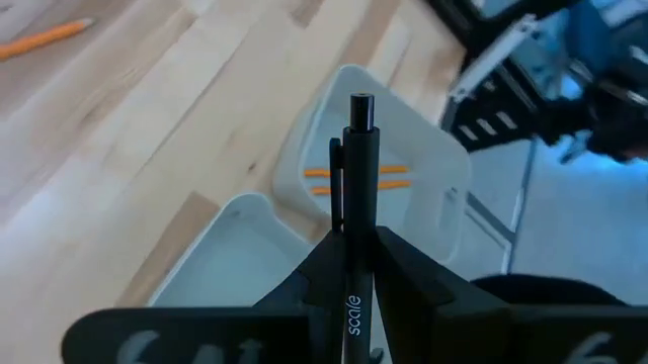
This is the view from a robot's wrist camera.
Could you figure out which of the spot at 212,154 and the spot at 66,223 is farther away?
Comparing the spot at 212,154 with the spot at 66,223, the object at greater depth is the spot at 212,154.
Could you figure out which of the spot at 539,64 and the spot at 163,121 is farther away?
Comparing the spot at 539,64 with the spot at 163,121, the object at greater depth is the spot at 539,64.
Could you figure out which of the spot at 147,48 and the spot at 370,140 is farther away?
Comparing the spot at 147,48 with the spot at 370,140, the object at greater depth is the spot at 147,48.
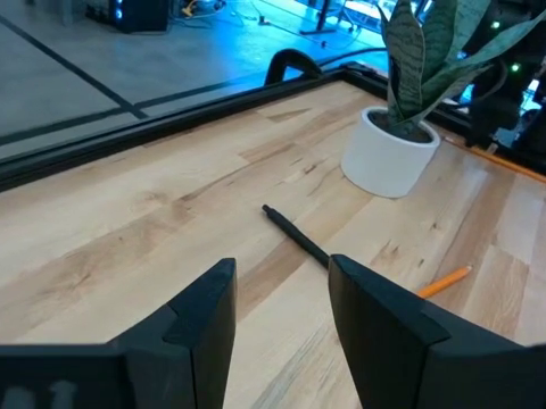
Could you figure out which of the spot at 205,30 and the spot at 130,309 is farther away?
Comparing the spot at 205,30 with the spot at 130,309, the object at greater depth is the spot at 205,30.
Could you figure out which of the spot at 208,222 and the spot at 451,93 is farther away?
Comparing the spot at 208,222 with the spot at 451,93, the object at greater depth is the spot at 451,93.
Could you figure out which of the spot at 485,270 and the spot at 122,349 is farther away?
Comparing the spot at 485,270 with the spot at 122,349, the object at greater depth is the spot at 485,270.
